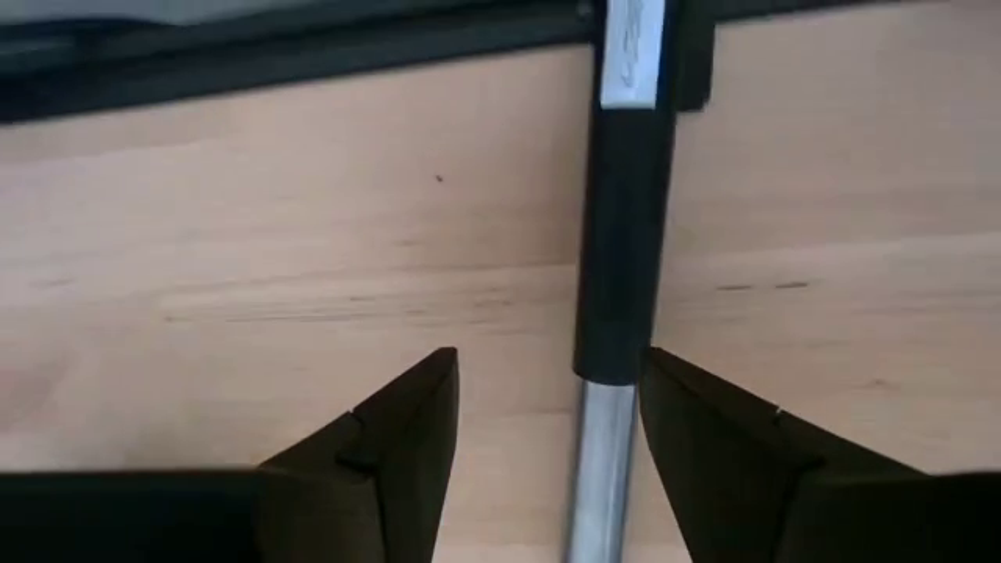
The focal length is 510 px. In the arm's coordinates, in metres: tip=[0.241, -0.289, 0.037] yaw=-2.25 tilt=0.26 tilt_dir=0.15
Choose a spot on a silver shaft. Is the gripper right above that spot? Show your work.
Silver shaft: pixel (602, 443)
Spot straight below the gripper: (566, 324)
Error right in the image ≈ 0.012 m
Error up in the image ≈ -0.034 m
Image right, in the arm's axes = (cos(yaw), sin(yaw)) = (cos(-2.25), sin(-2.25)) = (-0.628, -0.778)
Image up, in the arm's axes = (-sin(yaw), cos(yaw)) = (0.778, -0.628)
Move = error right × image right + error up × image up = 0.012 × (-0.628, -0.778) + (-0.034) × (0.778, -0.628) = (-0.034, 0.012) m
New position = tip + move = (0.241, -0.289) + (-0.034, 0.012) = (0.207, -0.277) m
Length of the move = √((-0.034)² + 0.012²) = 0.036 m
Lined up (within 0.02 m)? 0.036 ≥ 0.02, so no
